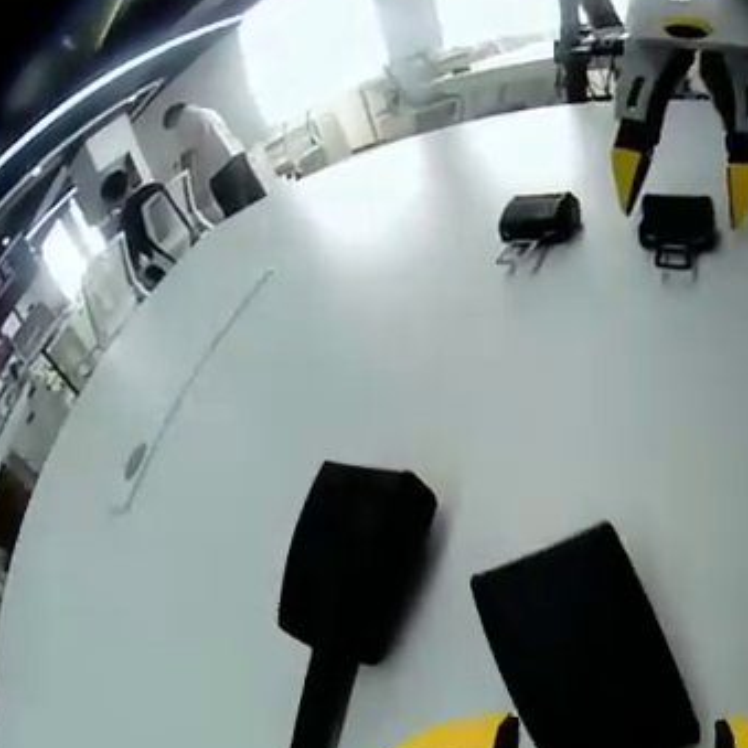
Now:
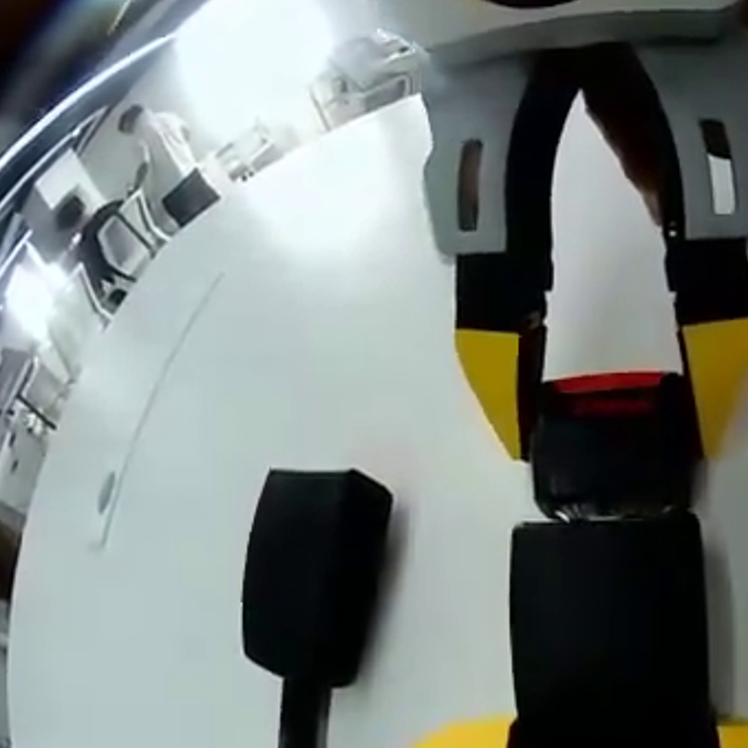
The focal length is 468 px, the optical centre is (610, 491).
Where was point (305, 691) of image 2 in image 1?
[333, 663]
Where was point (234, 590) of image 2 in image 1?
[274, 565]
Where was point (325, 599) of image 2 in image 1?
[367, 583]
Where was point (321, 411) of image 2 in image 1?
[369, 414]
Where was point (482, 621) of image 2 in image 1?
hidden
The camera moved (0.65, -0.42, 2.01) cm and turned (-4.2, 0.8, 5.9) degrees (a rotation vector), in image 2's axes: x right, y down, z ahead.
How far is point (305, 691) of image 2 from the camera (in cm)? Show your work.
Same point in image 1: (333, 663)
Lens distortion: too large to triangulate
Depth ~ 12.4 cm
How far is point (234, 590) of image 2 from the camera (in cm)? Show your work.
Same point in image 1: (274, 565)
Lens distortion: too large to triangulate
Depth ~ 14.9 cm
